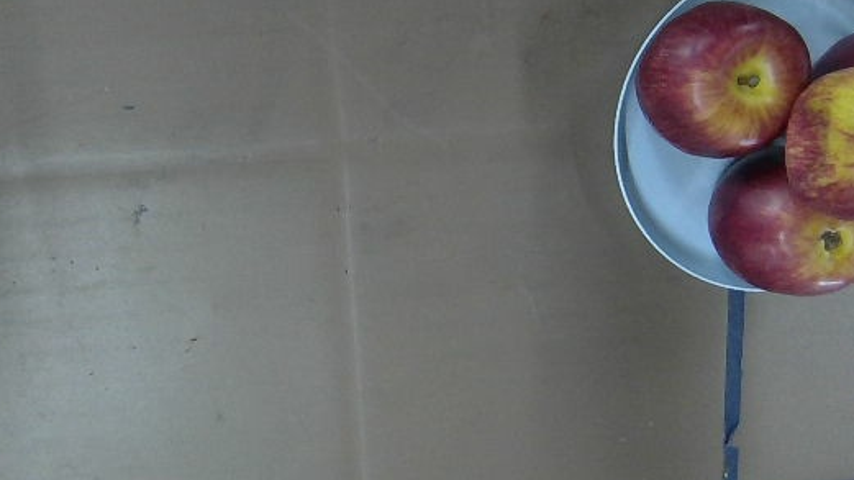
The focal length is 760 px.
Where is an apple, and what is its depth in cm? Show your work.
Pixel: (725, 67)
Opposite edges: (651, 42), (788, 113)
Span in the image = sqrt((788 - 651)^2 + (113 - 42)^2) = 154 px
Physical span: about 7.4 cm
Depth = focal length * physical span / span in the image = 760 * 7.4 / 154 = 36.5 cm
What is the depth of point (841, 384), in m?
0.473
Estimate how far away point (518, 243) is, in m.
0.452
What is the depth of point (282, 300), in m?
0.456
